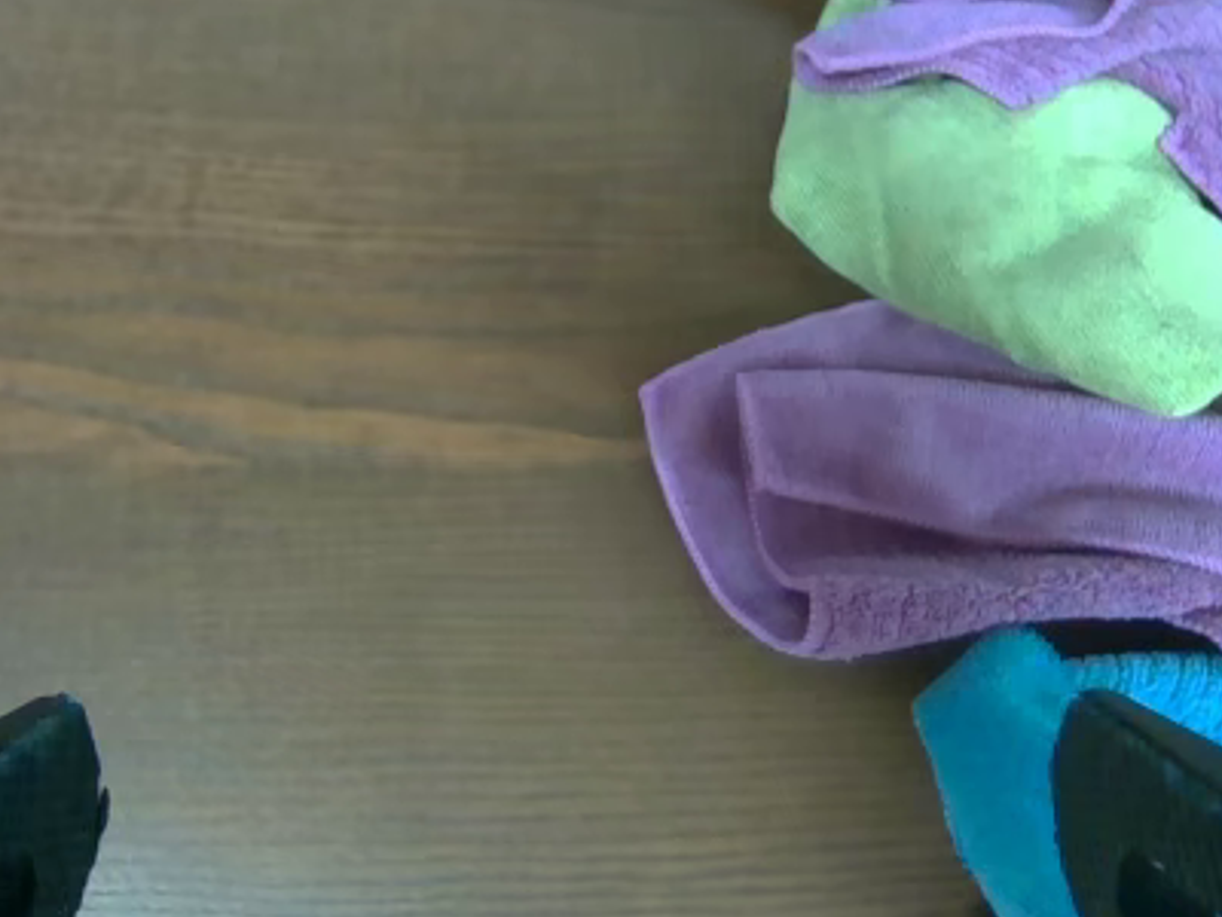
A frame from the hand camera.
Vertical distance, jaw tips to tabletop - 20.8 cm
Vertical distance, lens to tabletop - 30.9 cm
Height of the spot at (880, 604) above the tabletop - 4.6 cm
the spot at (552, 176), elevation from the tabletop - 0.0 cm
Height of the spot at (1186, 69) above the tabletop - 4.1 cm
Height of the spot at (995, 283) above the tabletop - 3.9 cm
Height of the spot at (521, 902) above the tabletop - 0.0 cm
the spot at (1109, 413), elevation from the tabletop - 2.7 cm
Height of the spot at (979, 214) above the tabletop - 4.2 cm
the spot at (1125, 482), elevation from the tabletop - 1.9 cm
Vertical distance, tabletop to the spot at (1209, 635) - 3.5 cm
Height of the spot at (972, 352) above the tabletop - 2.0 cm
